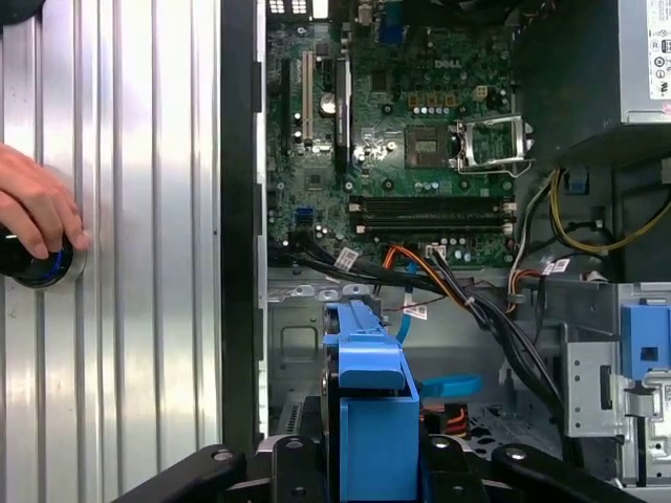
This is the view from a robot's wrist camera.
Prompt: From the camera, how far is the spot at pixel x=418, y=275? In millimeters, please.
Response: 370 millimeters.

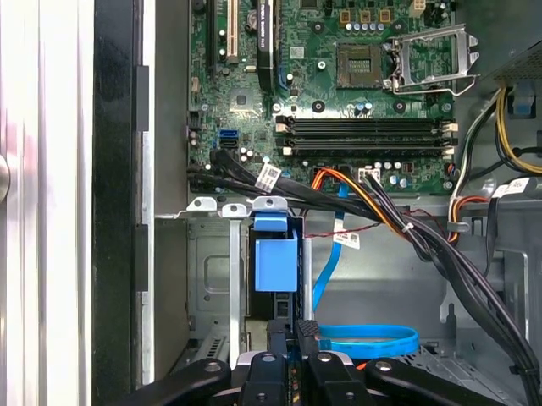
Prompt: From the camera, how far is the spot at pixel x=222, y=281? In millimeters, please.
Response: 327 millimeters.

